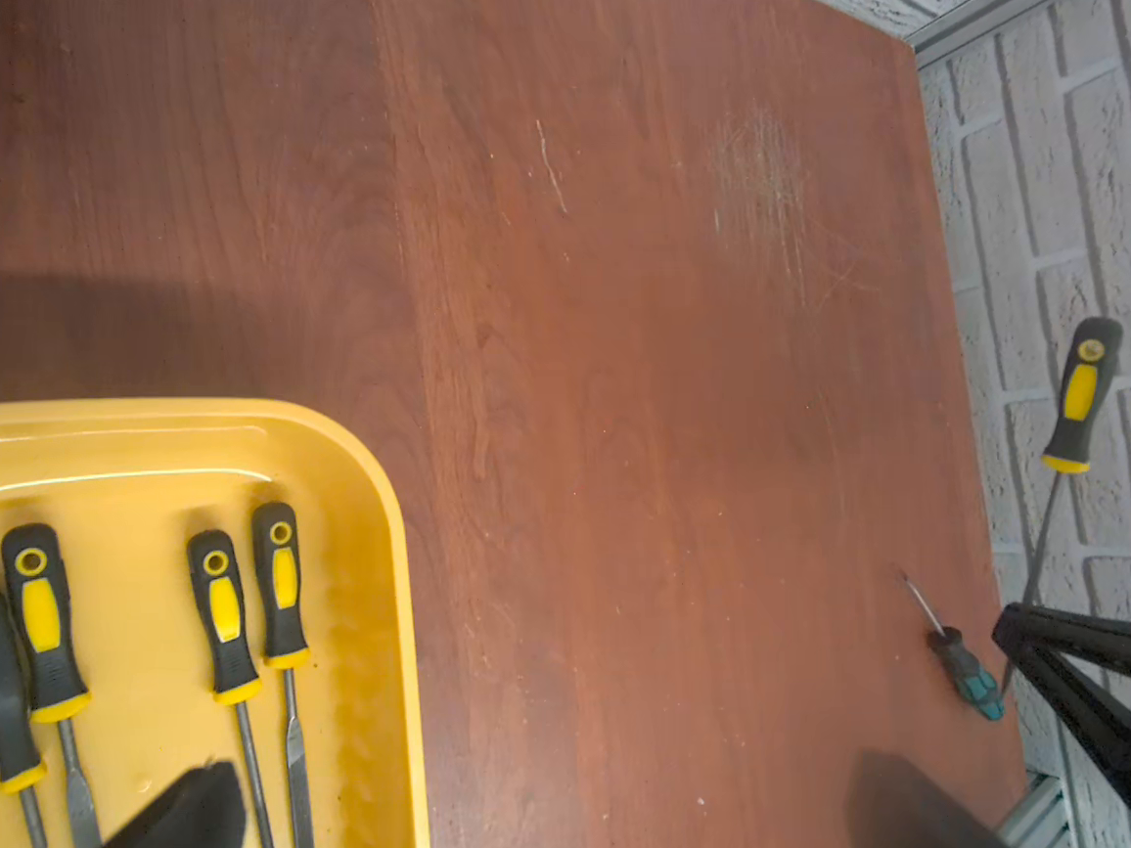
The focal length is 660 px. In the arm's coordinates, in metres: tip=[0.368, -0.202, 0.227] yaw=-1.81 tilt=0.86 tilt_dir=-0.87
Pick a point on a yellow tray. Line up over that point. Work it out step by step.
Yellow tray: at (125, 472)
Going straight down, the gripper lands at: (256, 623)
Gap right in the picture ≈ -0.051 m
Gap up in the picture ≈ 0.054 m
Picture right, in the arm's axes = (cos(yaw), sin(yaw)) = (cos(-1.81), sin(-1.81)) = (-0.237, -0.972)
Picture up, in the arm's axes = (-sin(yaw), cos(yaw)) = (0.972, -0.237)
Move = gap right × picture right + gap up × picture up = -0.051 × (-0.237, -0.972) + 0.054 × (0.972, -0.237) = (0.065, 0.037) m
New position = tip + move = (0.368, -0.202) + (0.065, 0.037) = (0.433, -0.165) m
Distance to move = √(0.065² + 0.037²) = 0.075 m
Lined up to begin with (within 0.02 m)? 0.075 ≥ 0.02, so no
